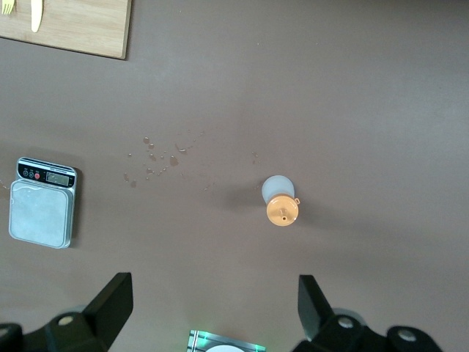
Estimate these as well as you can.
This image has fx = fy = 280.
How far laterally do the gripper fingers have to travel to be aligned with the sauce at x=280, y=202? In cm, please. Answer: 8.6 centimeters to the right
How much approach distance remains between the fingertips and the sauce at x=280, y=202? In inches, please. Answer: about 12.0 inches
